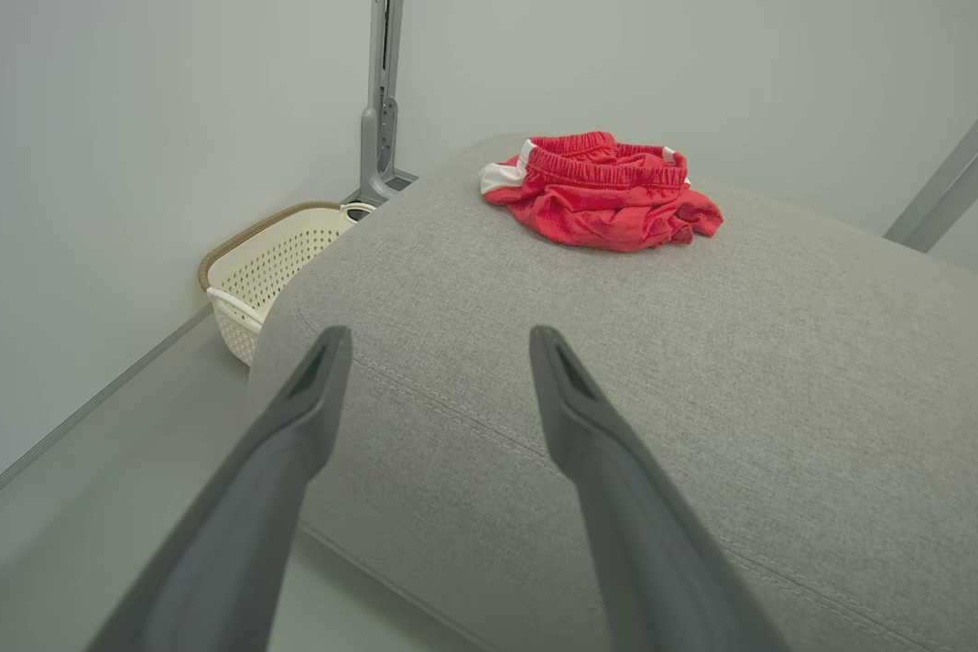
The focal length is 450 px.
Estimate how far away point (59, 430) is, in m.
0.501
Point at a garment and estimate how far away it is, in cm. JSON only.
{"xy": [599, 193], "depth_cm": 35.8}
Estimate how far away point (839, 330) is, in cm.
32.1
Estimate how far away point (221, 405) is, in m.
0.579
